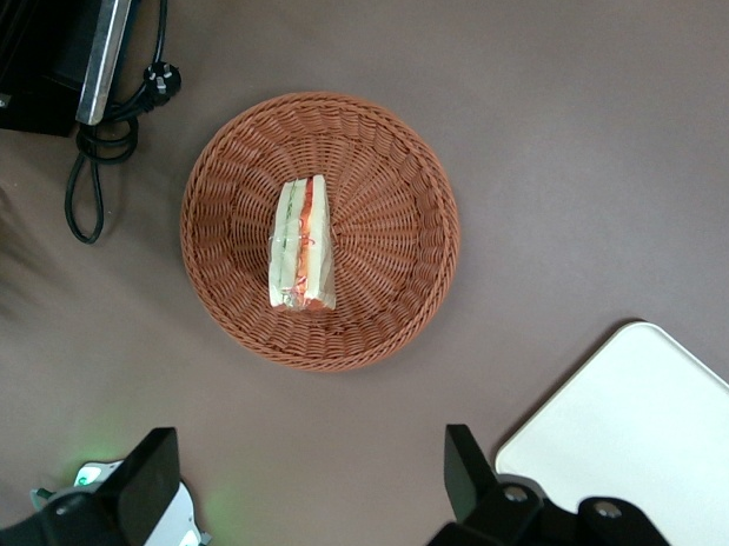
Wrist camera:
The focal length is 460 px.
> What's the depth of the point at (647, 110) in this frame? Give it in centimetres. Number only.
47.9
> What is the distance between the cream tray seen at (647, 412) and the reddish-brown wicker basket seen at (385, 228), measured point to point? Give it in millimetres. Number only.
388
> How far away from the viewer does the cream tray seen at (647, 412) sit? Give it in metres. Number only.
0.542
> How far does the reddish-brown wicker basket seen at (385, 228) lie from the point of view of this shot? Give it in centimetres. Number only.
50.7
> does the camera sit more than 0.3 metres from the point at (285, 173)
Yes
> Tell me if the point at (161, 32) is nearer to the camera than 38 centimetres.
No
